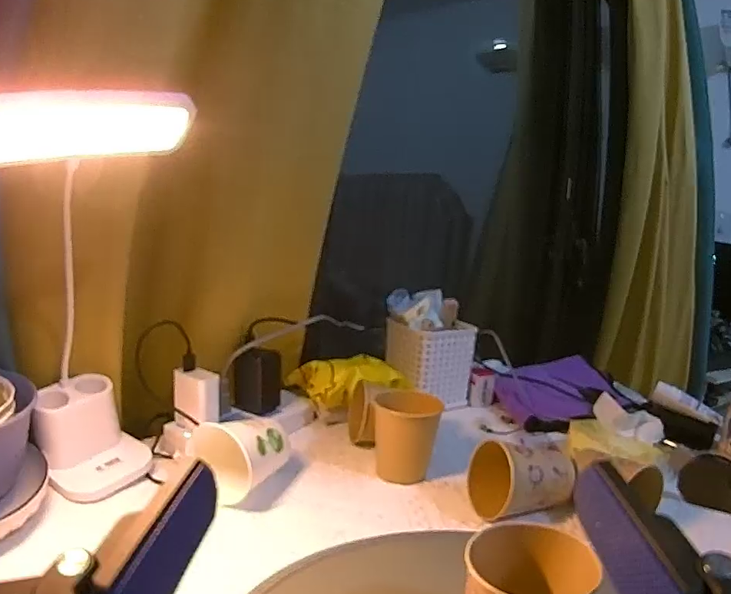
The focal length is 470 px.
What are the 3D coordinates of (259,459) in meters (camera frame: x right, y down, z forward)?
(-0.091, 0.135, 0.373)

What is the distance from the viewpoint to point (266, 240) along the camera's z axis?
0.502 m

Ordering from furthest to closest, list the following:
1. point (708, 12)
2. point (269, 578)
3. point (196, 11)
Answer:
point (708, 12) → point (196, 11) → point (269, 578)

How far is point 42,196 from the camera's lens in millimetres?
322

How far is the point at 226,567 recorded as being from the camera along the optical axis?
282mm

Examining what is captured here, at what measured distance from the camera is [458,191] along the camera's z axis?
118.2 centimetres

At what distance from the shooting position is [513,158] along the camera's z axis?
4.179 ft

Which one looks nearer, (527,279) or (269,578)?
(269,578)

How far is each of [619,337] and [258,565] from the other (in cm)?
113.0

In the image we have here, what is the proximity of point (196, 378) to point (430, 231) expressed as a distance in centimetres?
78.2

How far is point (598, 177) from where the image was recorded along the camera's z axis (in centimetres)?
112.4

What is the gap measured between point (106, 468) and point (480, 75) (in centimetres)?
124.0

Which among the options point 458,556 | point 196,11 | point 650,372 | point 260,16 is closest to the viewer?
point 458,556

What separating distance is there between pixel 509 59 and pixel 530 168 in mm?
363

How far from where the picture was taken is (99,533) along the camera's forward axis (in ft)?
0.939

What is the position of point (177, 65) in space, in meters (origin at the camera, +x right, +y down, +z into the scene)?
(-0.178, -0.221, 0.382)

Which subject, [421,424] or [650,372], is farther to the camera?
[650,372]

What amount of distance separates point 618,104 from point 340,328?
1018 mm

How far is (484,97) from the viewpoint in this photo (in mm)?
1200

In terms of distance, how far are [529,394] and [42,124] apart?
0.636 m

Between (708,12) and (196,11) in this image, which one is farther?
(708,12)

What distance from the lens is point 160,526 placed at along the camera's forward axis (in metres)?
0.082

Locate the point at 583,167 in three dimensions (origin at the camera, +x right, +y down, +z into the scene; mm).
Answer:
(579, -360, 1141)
